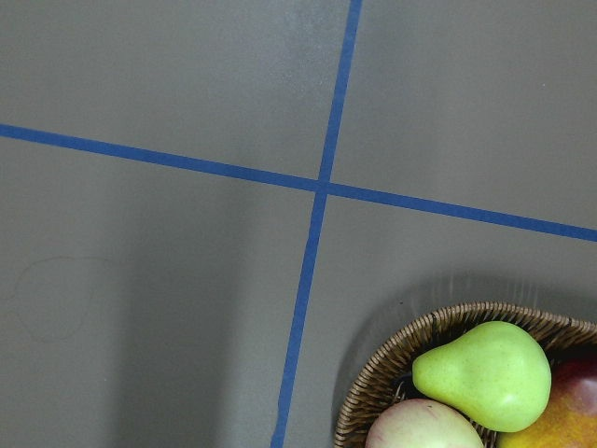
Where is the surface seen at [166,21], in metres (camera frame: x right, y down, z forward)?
(-0.112, -0.170, 0.364)

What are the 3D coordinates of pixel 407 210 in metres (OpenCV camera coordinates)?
(0.091, -0.010, 0.363)

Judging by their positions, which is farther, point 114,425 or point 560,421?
point 114,425

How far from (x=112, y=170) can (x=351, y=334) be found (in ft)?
0.786

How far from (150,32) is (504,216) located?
0.338 meters

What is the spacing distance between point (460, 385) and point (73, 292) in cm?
30.4

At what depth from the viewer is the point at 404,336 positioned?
31.5 cm

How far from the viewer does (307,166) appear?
36.2 centimetres

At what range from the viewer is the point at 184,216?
0.356 meters

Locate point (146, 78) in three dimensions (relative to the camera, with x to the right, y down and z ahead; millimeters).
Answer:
(-127, -121, 361)

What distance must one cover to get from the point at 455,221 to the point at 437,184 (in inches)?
1.38

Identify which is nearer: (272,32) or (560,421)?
(560,421)

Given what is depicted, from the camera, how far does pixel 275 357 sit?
0.353m

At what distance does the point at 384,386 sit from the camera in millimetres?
339

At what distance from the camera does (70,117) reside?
1.171 ft

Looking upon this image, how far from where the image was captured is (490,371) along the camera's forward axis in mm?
286

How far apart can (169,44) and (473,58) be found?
261mm

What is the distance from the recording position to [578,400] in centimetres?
29.9

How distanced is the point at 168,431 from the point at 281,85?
299mm

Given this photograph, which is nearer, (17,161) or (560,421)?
(560,421)

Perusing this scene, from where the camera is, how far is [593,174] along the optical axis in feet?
1.220
